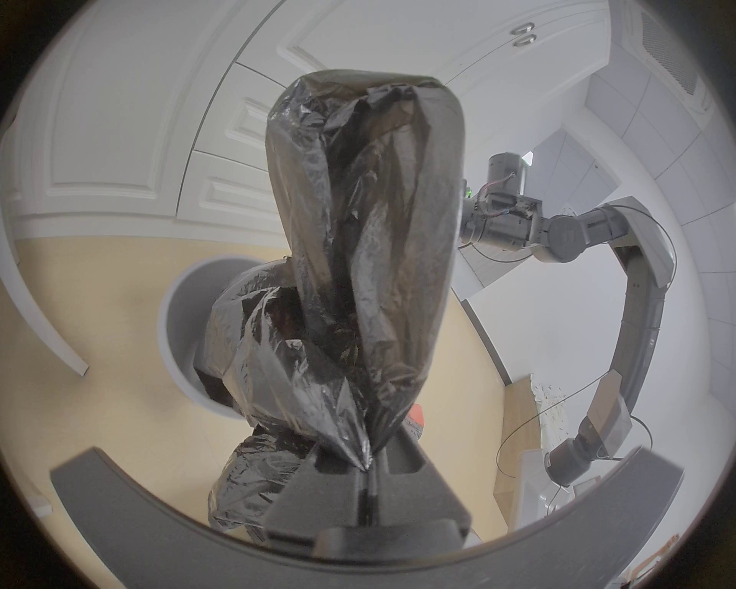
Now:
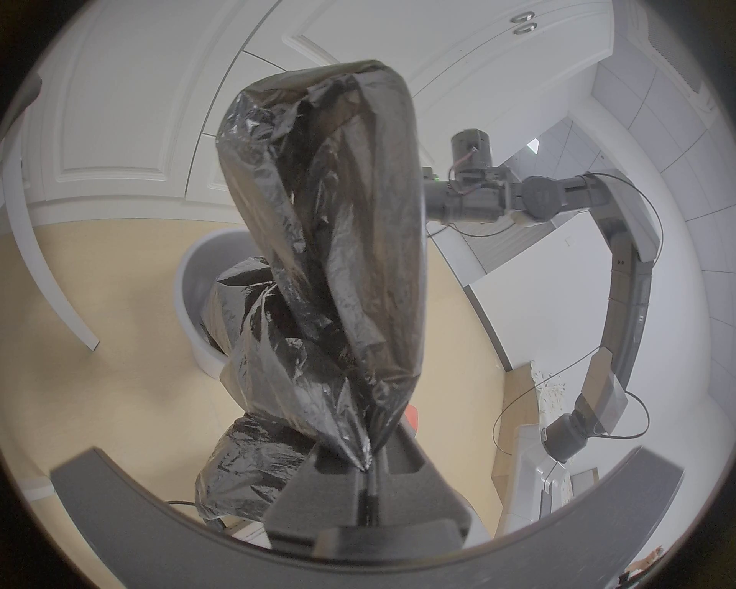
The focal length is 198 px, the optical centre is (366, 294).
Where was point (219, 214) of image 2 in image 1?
[212, 233]
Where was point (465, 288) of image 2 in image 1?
[462, 302]
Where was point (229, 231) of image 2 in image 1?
[221, 258]
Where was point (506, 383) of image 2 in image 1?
[506, 397]
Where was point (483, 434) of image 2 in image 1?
[484, 452]
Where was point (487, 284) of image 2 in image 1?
[485, 298]
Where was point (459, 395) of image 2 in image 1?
[459, 414]
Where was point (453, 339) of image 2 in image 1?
[452, 357]
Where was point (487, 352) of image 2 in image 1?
[486, 367]
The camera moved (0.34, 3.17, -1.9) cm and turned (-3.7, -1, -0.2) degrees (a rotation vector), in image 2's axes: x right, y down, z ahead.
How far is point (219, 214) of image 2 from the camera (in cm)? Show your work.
In image 1: (212, 233)
Lens distortion: too large to triangulate
Estimated depth ≈ 46.9 cm
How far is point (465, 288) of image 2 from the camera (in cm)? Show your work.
In image 1: (462, 302)
Lens distortion: small
With the camera's turn undone = (462, 302) rotated by (3.7, 1, 0.2) degrees = (466, 290)
Disparity in y = 290 - 288 = 2 px, too small to triangulate
Estimated depth ≈ 209.8 cm
